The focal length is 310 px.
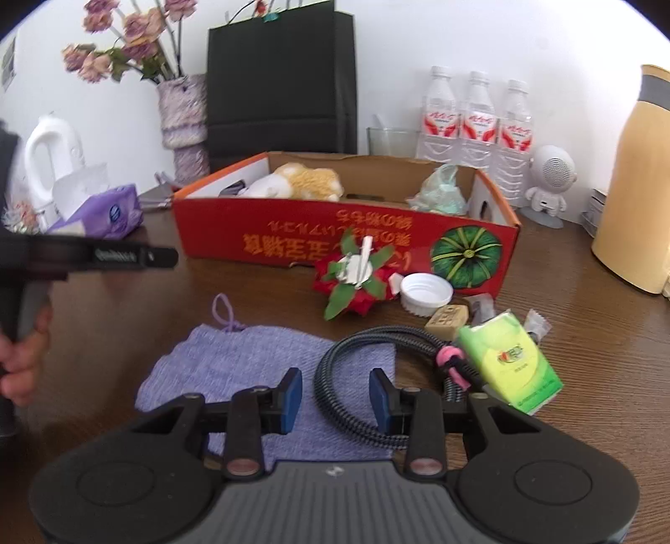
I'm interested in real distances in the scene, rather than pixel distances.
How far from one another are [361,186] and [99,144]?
88.8 centimetres

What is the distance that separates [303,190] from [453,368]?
30.8 centimetres

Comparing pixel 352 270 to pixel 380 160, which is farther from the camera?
pixel 380 160

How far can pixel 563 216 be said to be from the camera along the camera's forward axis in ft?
1.46

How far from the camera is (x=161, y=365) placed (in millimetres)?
168

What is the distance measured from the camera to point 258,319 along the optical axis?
23.3cm

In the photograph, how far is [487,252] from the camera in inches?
8.87

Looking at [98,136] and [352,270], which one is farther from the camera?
[98,136]

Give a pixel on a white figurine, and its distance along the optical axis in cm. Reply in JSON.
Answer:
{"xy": [549, 184], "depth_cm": 38.3}

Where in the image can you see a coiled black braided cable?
(360, 377)

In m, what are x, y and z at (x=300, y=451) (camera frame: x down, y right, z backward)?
(0.075, -0.018, -0.143)

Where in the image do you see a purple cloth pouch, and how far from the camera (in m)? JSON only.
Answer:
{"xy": [235, 368], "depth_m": 0.177}

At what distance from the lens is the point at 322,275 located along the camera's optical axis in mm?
234

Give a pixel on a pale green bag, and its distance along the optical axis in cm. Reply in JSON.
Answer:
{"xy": [440, 191], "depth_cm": 35.3}

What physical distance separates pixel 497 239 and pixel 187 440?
0.776ft

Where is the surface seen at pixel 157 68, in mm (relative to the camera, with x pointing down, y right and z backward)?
(-452, -346, -400)

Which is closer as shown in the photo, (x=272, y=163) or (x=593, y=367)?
(x=593, y=367)

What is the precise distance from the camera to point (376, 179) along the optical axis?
1.403 ft

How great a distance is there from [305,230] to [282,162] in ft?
0.83

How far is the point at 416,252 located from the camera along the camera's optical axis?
24.3 cm

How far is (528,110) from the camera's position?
0.35 metres
